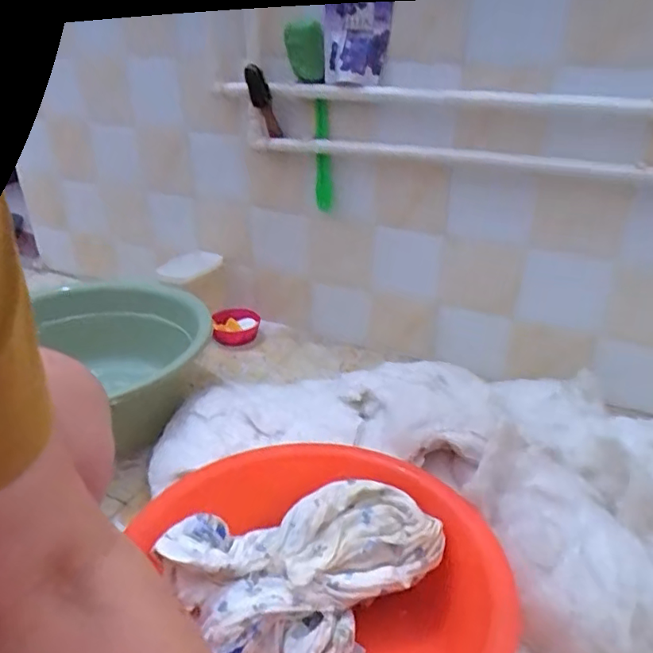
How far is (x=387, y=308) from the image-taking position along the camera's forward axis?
1165mm

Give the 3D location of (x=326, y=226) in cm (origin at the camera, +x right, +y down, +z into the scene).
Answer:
(0.1, -20.2, 113.7)

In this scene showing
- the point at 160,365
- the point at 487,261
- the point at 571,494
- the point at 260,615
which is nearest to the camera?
the point at 260,615

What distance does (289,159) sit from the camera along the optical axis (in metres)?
1.079

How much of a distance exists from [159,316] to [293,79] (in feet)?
1.652

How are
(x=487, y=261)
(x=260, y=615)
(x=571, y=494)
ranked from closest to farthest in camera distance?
(x=260, y=615) → (x=571, y=494) → (x=487, y=261)

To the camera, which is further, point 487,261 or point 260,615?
point 487,261

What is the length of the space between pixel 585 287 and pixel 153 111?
972 millimetres

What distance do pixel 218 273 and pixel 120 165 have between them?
34.0 centimetres

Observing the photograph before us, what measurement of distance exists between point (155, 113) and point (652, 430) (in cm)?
111.8

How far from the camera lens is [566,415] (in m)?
0.873

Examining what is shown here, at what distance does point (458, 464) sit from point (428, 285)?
78.8 centimetres

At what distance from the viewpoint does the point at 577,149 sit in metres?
0.971

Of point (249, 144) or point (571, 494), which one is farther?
point (249, 144)

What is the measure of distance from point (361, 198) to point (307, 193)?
23.7cm

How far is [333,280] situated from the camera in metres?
1.210

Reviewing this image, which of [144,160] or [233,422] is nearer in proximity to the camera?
[233,422]

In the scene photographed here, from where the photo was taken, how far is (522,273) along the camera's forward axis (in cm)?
118.4

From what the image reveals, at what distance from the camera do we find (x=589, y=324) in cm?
122.2

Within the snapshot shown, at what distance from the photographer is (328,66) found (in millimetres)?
958

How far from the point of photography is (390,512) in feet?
2.213

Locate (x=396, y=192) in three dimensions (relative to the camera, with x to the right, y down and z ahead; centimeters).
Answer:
(14.9, -28.5, 120.3)

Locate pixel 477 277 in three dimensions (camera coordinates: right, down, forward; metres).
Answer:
(0.345, -0.112, 1.298)
